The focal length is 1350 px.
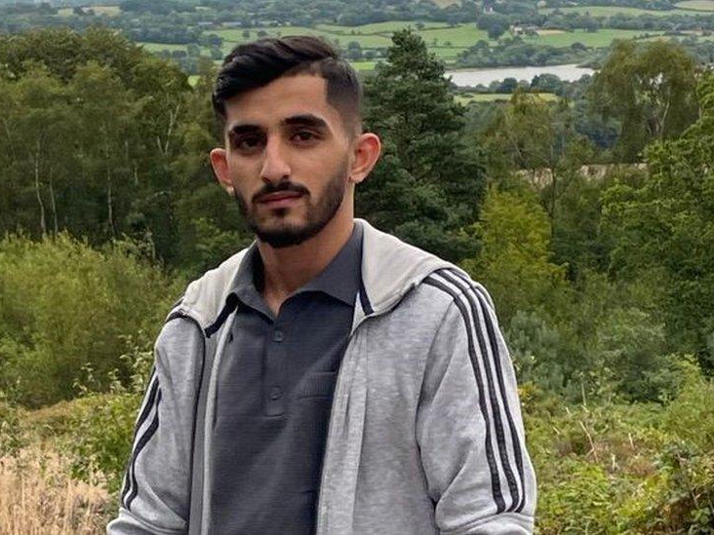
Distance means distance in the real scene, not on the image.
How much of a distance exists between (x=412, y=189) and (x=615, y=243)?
8.63 metres

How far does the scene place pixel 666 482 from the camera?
5057 mm

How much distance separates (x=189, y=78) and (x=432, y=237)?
21.3 metres

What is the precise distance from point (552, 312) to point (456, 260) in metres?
3.38

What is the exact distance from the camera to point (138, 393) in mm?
6527

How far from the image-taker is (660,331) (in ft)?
82.9

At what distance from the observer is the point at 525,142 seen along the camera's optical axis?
44430 mm

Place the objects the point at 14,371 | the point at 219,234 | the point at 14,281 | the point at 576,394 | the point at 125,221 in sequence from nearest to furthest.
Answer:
the point at 576,394 < the point at 14,371 < the point at 14,281 < the point at 219,234 < the point at 125,221

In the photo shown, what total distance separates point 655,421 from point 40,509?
17.2ft

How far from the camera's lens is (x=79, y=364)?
2115cm

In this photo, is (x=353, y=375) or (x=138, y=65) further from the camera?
(x=138, y=65)

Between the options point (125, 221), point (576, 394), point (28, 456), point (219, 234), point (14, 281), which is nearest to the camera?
point (28, 456)

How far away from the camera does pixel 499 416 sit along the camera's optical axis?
174cm

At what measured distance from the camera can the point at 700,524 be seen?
4938mm

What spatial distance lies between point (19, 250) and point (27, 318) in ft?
16.2

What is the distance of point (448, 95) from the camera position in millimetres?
32063

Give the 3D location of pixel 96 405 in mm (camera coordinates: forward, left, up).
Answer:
(6946, 1348, -716)

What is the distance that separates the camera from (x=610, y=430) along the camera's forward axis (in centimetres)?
838

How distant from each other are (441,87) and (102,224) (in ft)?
47.1

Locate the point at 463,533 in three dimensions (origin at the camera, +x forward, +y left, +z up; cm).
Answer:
(172, -14, -34)

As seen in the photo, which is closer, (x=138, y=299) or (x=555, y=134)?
(x=138, y=299)

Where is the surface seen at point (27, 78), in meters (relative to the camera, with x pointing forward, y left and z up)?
(40.89, 10.03, 5.76)

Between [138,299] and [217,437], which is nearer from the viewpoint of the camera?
[217,437]
